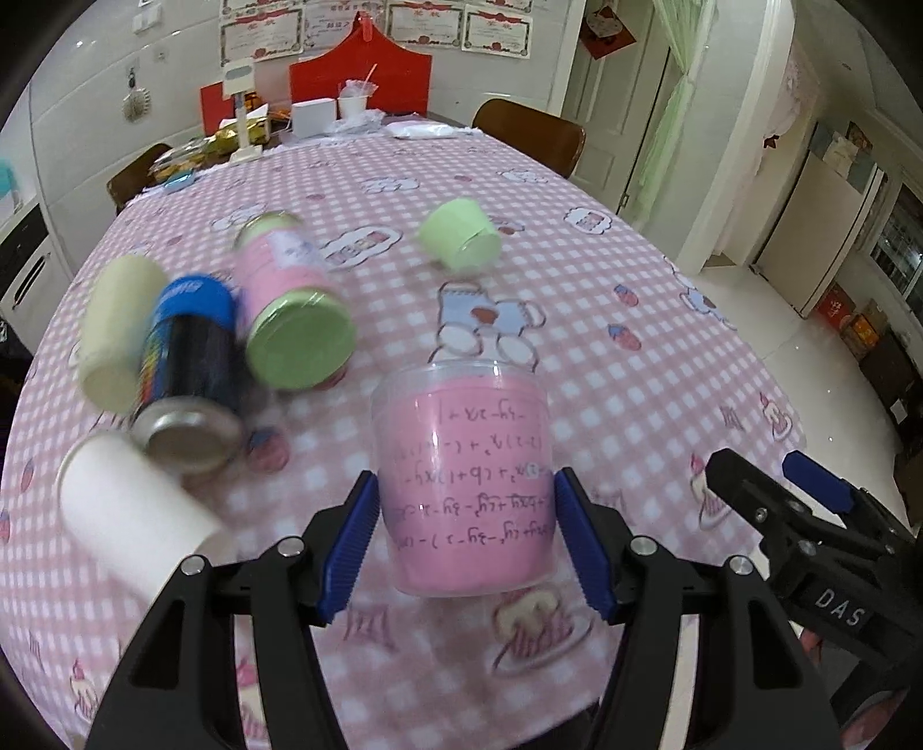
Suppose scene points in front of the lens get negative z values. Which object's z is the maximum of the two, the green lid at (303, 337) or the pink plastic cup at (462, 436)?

the pink plastic cup

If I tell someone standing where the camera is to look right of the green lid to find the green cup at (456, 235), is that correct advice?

yes

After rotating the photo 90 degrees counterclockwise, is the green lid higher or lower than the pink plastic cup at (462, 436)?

lower

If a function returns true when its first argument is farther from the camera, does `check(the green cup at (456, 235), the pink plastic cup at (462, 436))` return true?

yes

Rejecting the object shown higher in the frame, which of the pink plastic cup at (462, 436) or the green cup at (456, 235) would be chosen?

the pink plastic cup

